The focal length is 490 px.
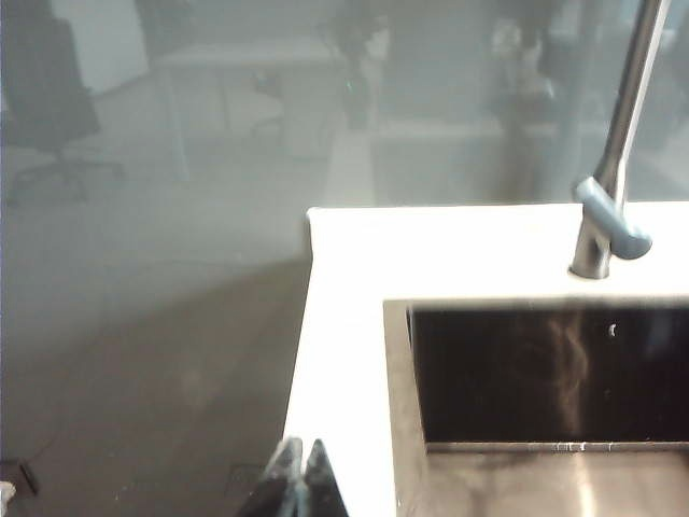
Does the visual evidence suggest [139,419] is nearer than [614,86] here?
No

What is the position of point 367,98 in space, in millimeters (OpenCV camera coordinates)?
(16, -189, 572)

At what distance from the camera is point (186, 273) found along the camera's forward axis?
0.685 metres

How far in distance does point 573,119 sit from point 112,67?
53.5cm

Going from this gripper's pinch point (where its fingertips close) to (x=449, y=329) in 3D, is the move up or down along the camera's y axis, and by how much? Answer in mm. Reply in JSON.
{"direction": "down", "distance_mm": 36}

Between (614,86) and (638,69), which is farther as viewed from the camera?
(614,86)

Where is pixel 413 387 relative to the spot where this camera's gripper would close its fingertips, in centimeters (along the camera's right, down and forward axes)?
(5.9, 6.7, 30.6)

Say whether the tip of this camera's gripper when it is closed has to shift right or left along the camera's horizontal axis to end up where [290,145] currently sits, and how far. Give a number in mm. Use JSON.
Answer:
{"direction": "left", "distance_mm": 69}

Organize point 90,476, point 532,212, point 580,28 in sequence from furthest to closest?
point 90,476 > point 532,212 > point 580,28

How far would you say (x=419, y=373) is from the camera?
21.61 inches

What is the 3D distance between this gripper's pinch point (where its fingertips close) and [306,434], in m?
0.281

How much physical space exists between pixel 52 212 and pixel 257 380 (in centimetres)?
37.6

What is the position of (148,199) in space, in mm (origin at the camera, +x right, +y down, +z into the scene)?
(-266, -78, 634)

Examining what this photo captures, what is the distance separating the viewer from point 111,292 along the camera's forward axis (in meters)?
0.703

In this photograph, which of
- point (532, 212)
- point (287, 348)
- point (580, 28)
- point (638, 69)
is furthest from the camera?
point (287, 348)

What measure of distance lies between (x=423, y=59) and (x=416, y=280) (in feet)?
0.820

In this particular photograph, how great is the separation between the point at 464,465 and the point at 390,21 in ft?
1.686

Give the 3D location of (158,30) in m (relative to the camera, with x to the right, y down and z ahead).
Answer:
(-0.214, -0.252, 0.540)

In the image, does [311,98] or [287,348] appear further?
[287,348]

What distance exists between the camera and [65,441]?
849 millimetres

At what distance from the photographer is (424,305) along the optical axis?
0.517m

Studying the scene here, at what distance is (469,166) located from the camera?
1.997ft

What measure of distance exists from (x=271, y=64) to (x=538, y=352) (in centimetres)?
43.7

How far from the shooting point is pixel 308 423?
14.50 inches

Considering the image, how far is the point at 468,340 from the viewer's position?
529 mm

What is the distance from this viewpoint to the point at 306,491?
0.084m

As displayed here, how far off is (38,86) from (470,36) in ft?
1.635
